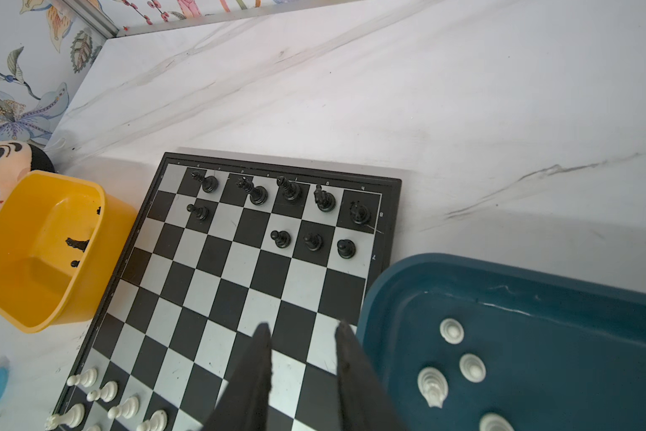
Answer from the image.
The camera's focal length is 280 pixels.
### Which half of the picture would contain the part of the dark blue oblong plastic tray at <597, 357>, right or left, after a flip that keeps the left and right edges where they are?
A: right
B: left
A

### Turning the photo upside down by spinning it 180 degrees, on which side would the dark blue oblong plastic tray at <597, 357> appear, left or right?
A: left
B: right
A

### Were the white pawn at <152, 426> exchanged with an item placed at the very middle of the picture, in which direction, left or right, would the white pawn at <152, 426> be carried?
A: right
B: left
A

